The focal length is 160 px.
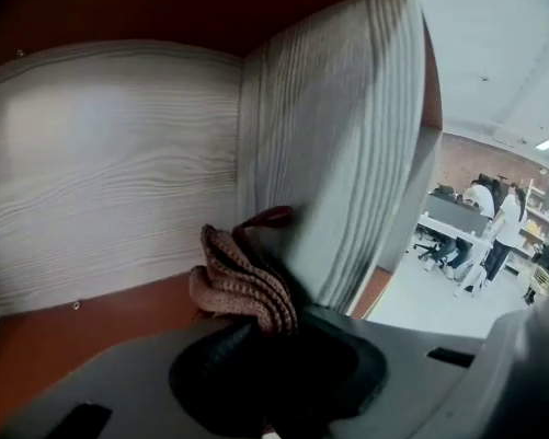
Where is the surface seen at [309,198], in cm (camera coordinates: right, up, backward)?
(1.8, 1.1, -8.5)

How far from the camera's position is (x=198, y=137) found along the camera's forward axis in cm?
12.2

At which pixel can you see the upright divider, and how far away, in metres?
[331, 139], 0.069 metres

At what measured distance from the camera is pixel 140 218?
0.115 m

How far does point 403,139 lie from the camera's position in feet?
0.160

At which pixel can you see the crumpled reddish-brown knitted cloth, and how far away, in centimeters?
[244, 279], 8.5 centimeters

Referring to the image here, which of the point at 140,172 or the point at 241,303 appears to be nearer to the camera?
the point at 241,303

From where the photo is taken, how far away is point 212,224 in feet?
0.515

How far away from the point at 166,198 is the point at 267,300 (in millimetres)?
113

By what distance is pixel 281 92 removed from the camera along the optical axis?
8.8 cm

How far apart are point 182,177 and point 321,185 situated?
4.41 inches

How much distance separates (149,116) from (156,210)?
0.243ft

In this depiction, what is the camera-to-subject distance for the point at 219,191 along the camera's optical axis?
0.493 ft

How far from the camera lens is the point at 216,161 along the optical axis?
0.138 m

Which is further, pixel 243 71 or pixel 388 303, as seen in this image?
pixel 388 303

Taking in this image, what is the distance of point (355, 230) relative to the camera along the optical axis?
2.66 inches

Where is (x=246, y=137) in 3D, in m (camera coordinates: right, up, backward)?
(-0.024, 0.068, -0.129)

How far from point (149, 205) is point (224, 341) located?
11.6 cm

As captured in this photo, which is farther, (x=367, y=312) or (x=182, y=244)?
(x=367, y=312)
